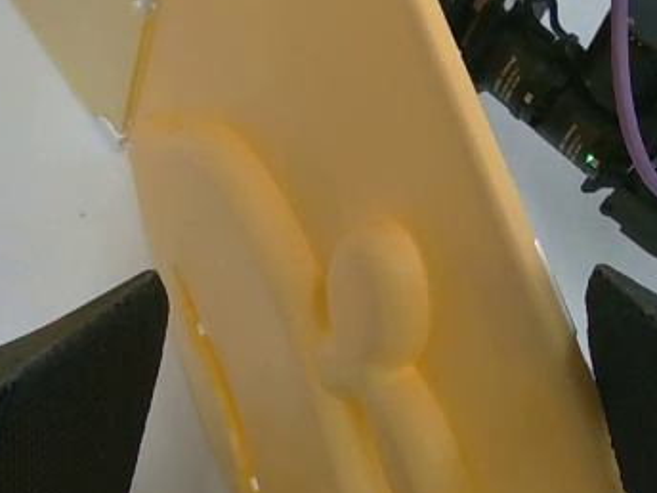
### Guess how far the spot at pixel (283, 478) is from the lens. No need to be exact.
297 millimetres

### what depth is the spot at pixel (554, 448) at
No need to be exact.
151 millimetres

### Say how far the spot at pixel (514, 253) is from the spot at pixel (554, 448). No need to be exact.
40 millimetres

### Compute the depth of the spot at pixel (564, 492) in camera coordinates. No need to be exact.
153 millimetres

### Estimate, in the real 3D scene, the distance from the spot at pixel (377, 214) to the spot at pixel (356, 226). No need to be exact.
12 millimetres

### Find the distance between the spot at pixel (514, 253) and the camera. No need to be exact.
146 millimetres

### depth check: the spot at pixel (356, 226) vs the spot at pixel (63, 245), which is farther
the spot at pixel (63, 245)

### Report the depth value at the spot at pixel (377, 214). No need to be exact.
187 millimetres

